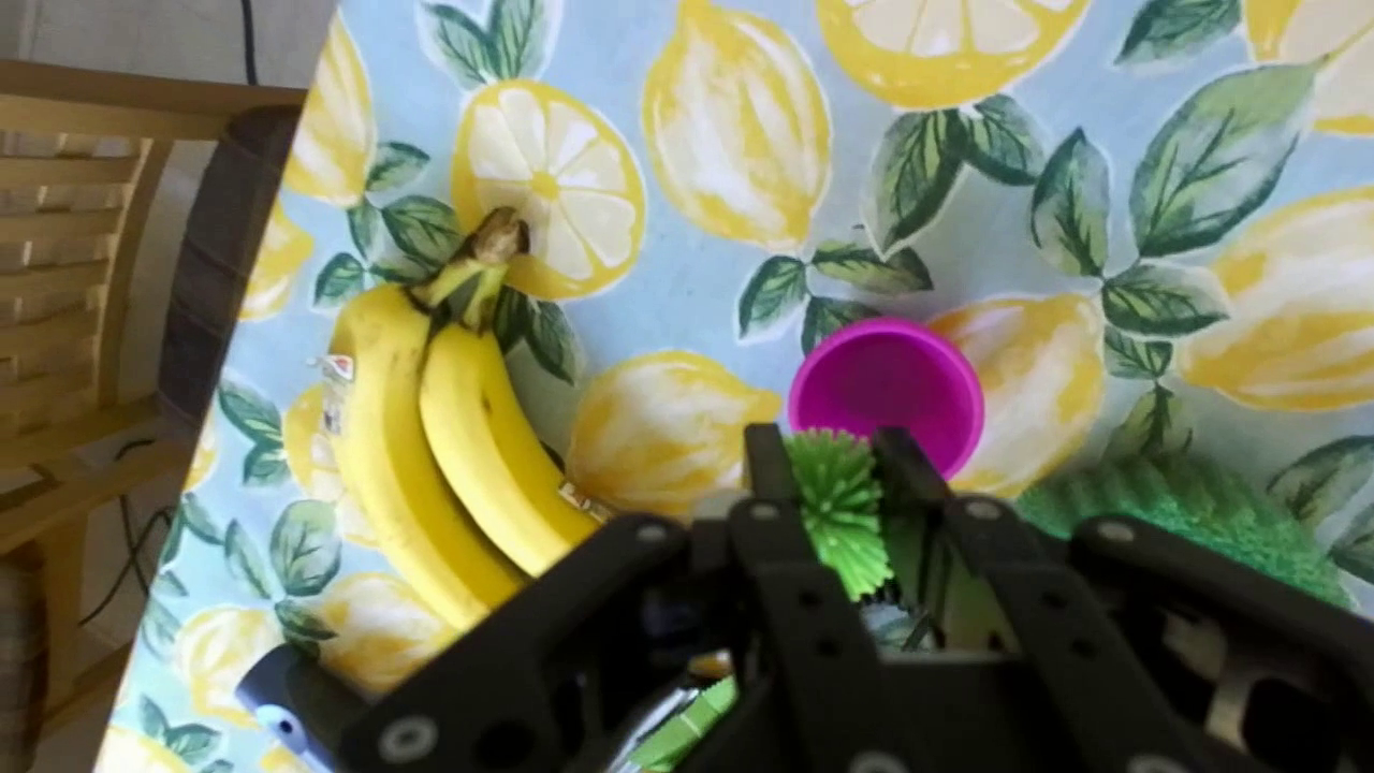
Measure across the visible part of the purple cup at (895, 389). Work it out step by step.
Physical size ≈ 5.8 cm
Edge pixels: (804, 360), (984, 417)
Size in the image = √((984 − 804)² + (417 − 360)²) = 189 px
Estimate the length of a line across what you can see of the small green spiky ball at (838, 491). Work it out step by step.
Physical size ≈ 3.6 cm
Edge pixels: (824, 429), (863, 594)
Size in the image = √((863 − 824)² + (594 − 429)²) = 170 px
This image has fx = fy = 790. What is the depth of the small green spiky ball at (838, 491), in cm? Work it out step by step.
Depth = focal length × physical size / size in the image = 790 × 3.6 / 170 = 16.7 cm
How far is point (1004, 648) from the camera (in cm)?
9.7
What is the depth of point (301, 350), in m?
0.340
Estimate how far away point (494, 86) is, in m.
0.284
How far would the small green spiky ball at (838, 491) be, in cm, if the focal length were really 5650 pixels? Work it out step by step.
Depth = focal length × physical size / size in the image = 5650 × 3.6 / 170 = 119.6 cm
